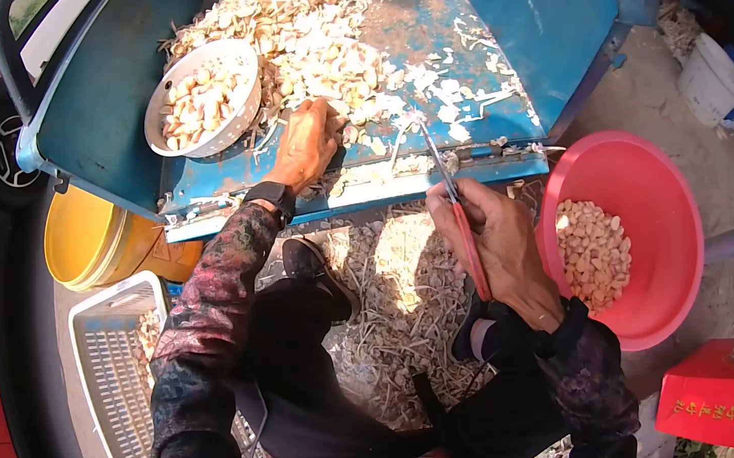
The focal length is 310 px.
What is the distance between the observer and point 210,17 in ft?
1.44

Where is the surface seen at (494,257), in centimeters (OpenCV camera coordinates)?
(10.0, 2.2, 23.0)

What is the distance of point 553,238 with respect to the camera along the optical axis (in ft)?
1.33

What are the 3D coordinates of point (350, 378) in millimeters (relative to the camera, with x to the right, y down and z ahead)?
(-35, 346, 668)

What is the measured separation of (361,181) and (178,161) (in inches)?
11.97

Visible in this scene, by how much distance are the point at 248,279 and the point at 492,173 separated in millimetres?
328

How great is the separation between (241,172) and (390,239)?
0.41 m

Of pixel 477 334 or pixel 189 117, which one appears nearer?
pixel 189 117

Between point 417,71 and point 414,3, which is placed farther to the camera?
point 414,3

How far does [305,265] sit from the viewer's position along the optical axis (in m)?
0.68

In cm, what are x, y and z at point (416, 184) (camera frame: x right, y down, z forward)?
(6.4, -5.8, 40.2)

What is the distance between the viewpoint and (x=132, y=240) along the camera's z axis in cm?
49.9

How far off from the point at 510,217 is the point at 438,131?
20.8cm

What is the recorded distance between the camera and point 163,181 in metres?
0.43

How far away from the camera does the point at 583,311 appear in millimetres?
217

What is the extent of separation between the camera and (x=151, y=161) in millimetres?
408

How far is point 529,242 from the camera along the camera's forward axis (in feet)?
0.76

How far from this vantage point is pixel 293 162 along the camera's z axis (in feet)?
1.08

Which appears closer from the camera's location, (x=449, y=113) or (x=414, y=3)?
(x=449, y=113)

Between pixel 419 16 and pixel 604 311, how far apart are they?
725 mm

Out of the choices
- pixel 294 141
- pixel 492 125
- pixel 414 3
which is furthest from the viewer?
pixel 414 3

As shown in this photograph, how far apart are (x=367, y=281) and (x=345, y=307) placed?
85 millimetres

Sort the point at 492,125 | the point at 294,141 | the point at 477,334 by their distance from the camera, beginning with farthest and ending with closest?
1. the point at 477,334
2. the point at 492,125
3. the point at 294,141
